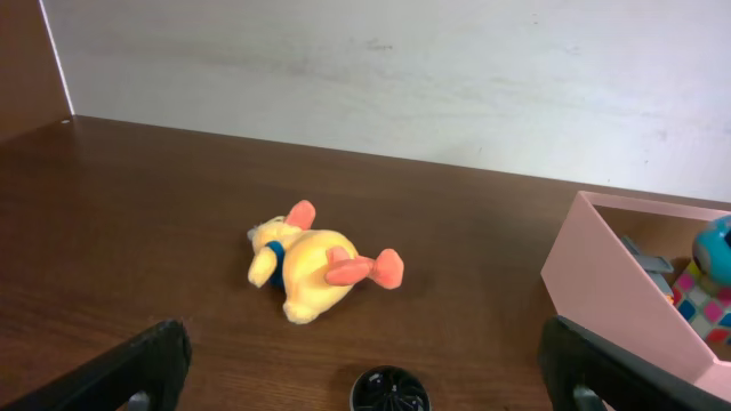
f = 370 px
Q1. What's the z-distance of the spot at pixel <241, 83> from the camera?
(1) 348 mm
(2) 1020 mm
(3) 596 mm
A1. (3) 596 mm

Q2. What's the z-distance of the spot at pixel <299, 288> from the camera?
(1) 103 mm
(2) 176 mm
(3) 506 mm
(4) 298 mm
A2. (4) 298 mm

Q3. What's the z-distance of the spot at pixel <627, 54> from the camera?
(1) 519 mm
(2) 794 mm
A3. (1) 519 mm

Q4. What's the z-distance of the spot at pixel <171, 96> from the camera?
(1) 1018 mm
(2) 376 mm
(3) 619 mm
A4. (3) 619 mm

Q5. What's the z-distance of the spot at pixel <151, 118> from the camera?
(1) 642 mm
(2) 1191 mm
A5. (1) 642 mm

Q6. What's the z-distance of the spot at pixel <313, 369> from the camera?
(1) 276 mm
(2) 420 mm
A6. (1) 276 mm

